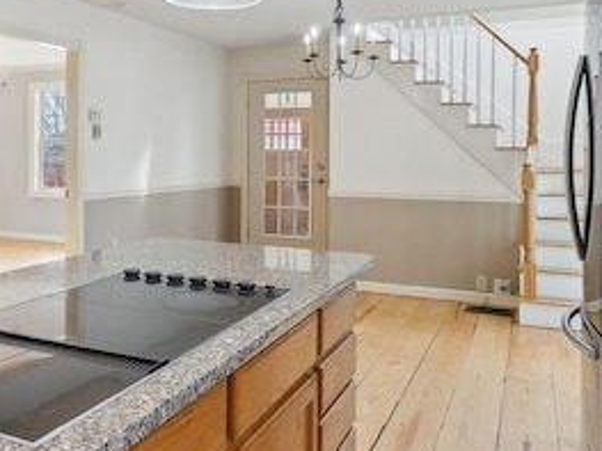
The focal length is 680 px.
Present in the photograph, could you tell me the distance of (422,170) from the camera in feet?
20.7

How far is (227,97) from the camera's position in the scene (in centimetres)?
716

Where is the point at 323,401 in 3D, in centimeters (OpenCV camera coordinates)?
(4, 49, 202)

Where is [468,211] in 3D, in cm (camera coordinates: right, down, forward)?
(133, -14, 623)

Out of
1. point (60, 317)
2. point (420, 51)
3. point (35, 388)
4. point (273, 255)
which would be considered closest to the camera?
point (35, 388)

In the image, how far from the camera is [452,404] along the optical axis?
3777 mm

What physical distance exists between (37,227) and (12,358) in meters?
7.57

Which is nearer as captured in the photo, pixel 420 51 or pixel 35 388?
pixel 35 388

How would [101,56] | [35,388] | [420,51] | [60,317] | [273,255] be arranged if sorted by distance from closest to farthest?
[35,388], [60,317], [273,255], [101,56], [420,51]

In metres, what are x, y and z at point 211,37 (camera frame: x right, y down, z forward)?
(-0.86, -1.81, 6.44)

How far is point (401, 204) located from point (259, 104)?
1.80 metres

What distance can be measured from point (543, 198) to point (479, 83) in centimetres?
118

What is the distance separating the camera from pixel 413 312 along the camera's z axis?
5.77 meters

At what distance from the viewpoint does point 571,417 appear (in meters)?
3.70

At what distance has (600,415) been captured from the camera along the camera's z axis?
7.94 feet

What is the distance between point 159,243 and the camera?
272cm

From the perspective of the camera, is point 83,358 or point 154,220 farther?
point 154,220

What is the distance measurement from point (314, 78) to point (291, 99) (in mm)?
351

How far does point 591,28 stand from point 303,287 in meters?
1.37

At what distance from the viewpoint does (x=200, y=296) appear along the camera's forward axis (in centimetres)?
182

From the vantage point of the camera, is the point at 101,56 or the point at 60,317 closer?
the point at 60,317

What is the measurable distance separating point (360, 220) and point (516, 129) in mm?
1508

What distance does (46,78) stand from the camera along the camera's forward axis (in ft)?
26.5
